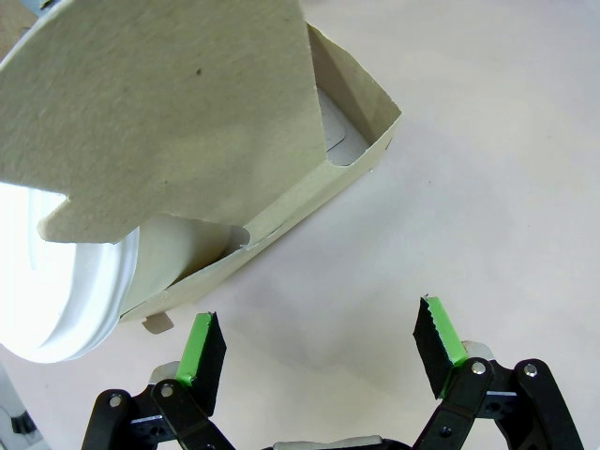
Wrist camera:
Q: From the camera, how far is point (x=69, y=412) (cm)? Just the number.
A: 26.2
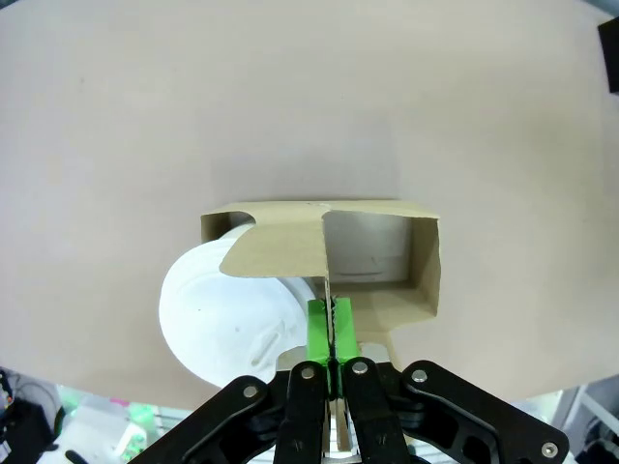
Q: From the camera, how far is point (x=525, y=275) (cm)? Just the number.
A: 38.6
